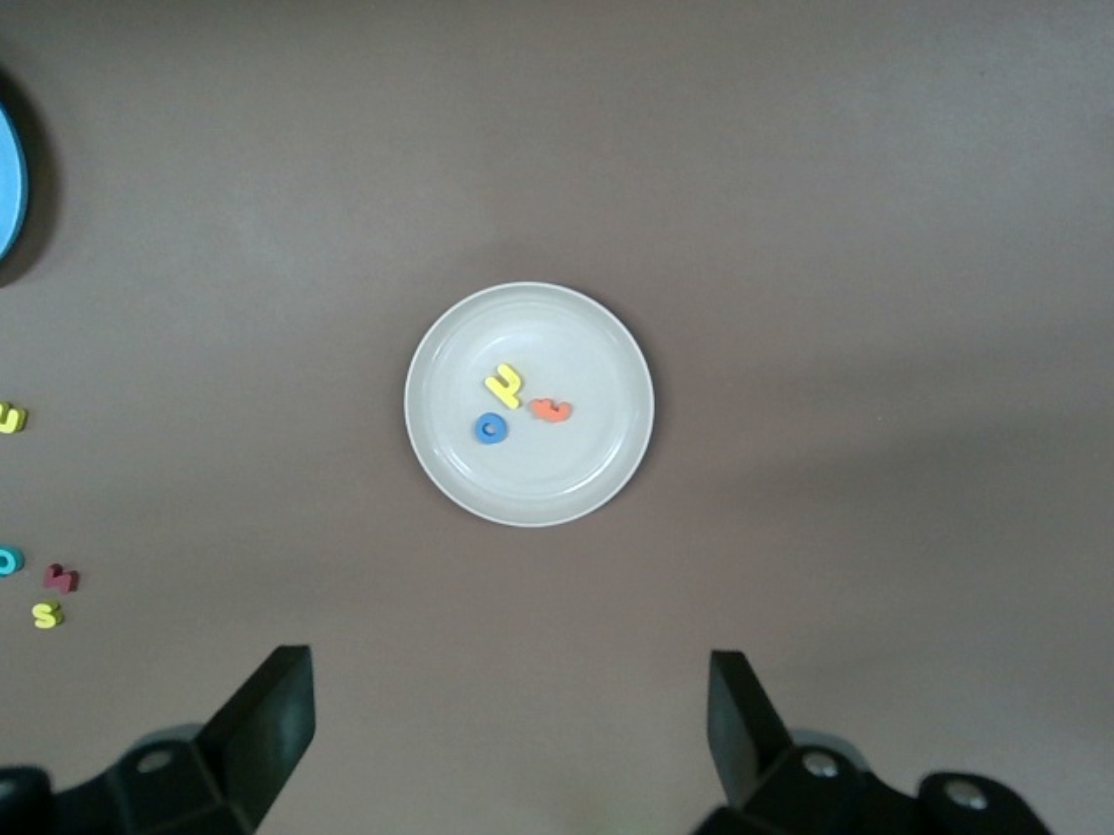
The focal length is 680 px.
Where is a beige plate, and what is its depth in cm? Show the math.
Pixel: (601, 472)
Opposite edges: (404, 404), (653, 404)
Apparent size = 653 - 404 = 249 px
Physical size ≈ 19.9 cm
Distance from the camera = focal length * physical size / apparent size = 680 * 19.9 / 249 = 54.3 cm
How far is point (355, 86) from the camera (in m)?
0.516
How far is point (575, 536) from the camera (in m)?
0.583
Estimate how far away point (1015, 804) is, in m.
0.095
